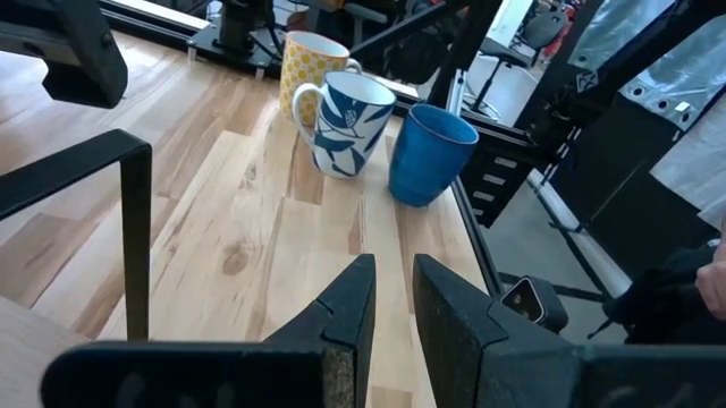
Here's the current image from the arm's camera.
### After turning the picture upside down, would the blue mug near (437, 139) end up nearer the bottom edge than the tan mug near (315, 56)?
no

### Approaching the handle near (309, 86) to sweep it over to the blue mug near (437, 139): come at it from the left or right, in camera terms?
left

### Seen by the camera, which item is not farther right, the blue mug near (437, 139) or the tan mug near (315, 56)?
the tan mug

